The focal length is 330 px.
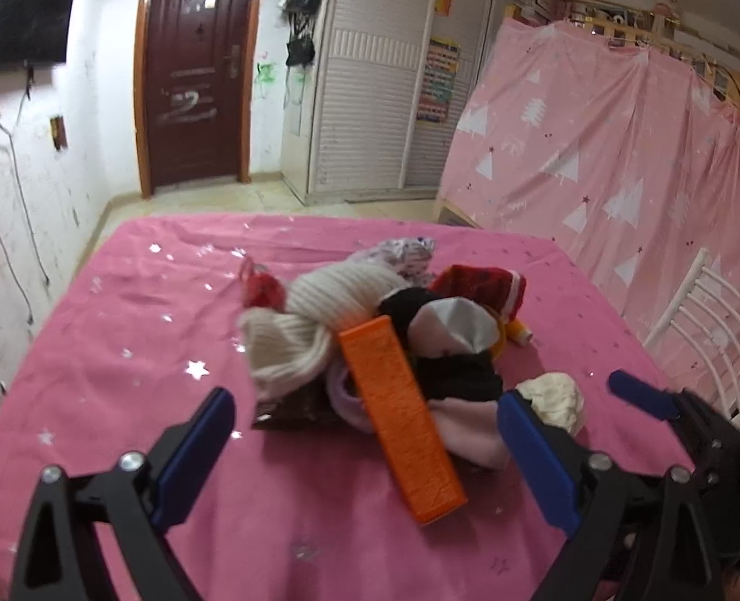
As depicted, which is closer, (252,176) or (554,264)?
(554,264)

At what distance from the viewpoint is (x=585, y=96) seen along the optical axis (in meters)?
1.097

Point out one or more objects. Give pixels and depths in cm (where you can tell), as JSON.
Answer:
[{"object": "pink star-print cloth", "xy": [172, 310], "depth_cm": 21.8}, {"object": "dark brown wrapper", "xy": [294, 412], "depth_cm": 15.5}, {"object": "orange box", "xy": [400, 417], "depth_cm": 12.8}, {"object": "white chair", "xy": [703, 310]}, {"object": "cream knit sock", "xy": [317, 316], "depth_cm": 15.3}]

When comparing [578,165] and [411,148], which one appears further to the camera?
[411,148]

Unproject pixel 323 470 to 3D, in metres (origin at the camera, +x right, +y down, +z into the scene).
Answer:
(-0.023, 0.084, 0.148)

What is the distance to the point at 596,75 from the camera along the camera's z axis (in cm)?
101.0

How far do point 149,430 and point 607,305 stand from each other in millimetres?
453

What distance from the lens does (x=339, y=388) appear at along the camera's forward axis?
0.493 ft

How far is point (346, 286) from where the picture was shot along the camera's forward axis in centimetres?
15.8

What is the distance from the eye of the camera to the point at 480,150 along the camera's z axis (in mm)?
1647

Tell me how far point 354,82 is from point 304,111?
1.239 feet

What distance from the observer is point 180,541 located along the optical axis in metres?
0.101

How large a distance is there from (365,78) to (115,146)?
6.123 feet

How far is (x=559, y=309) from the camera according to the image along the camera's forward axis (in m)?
0.299

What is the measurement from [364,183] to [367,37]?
3.559ft

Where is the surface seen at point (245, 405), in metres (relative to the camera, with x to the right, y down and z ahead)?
(-0.070, 0.059, 0.170)

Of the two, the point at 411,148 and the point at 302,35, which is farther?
the point at 411,148

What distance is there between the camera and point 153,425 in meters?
0.144
